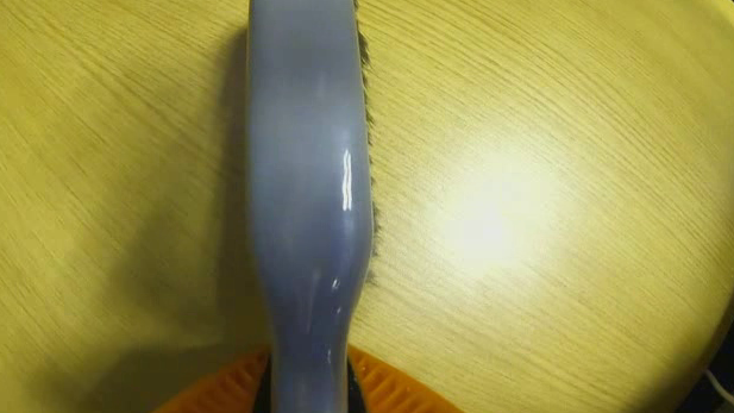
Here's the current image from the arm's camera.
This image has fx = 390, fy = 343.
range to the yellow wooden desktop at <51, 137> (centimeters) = 13.7
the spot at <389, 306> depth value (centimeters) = 14.9
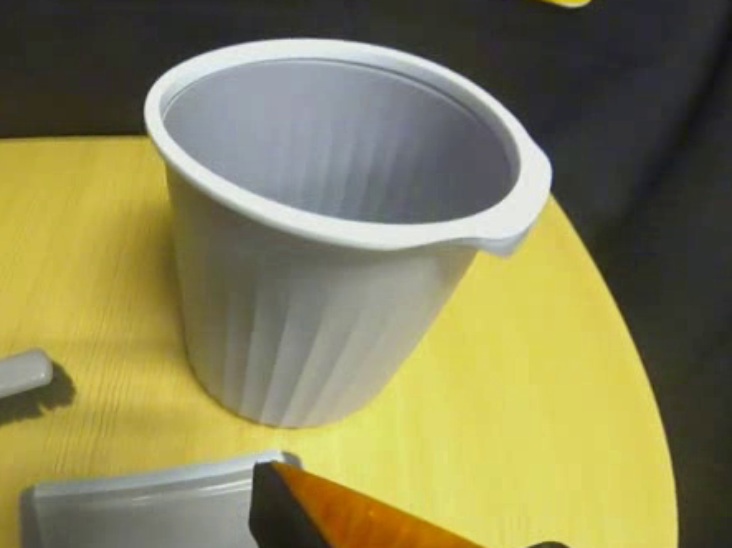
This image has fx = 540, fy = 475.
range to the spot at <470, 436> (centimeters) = 46.5
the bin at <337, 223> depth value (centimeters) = 23.1
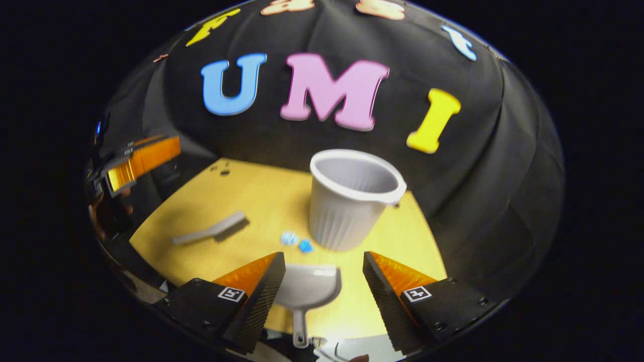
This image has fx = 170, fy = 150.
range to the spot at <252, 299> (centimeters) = 6.2
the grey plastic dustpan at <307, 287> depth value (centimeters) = 32.8
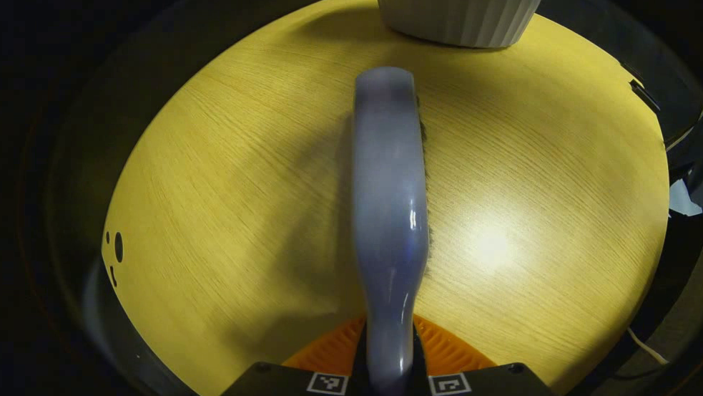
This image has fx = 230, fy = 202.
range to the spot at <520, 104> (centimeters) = 14.1
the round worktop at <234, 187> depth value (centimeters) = 18.0
